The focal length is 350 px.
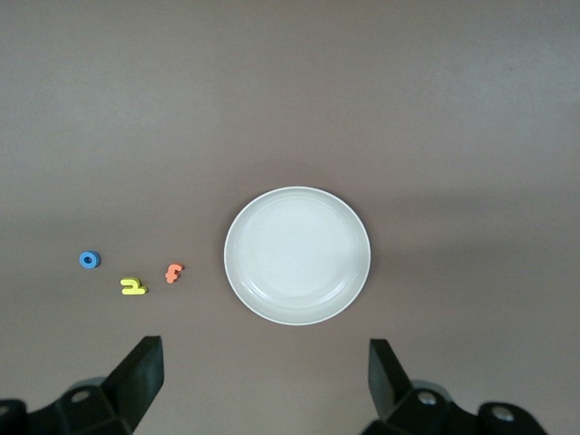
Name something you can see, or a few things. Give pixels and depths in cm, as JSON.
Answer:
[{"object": "beige plate", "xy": [297, 256], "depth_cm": 49.6}]

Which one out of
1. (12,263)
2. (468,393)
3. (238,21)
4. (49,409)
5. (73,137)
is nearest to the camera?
(49,409)

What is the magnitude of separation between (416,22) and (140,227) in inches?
17.80

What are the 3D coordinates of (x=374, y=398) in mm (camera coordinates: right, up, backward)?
(33, -71, -138)

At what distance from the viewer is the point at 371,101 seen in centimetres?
45.1

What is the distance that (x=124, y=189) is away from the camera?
1.575ft

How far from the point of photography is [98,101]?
454mm

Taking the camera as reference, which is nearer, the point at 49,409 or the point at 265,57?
the point at 49,409

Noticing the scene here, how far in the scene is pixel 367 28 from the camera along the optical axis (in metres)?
0.432

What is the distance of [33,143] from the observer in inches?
18.37

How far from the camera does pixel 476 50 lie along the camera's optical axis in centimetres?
43.6

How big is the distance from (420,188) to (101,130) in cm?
43.4

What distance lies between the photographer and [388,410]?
0.386ft

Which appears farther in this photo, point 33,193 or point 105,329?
point 105,329

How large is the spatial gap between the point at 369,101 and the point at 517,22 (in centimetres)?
20.1

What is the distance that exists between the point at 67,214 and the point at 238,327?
292 mm

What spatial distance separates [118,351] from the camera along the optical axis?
21.10 inches

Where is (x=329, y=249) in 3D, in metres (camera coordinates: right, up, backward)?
(0.052, -0.043, -0.492)
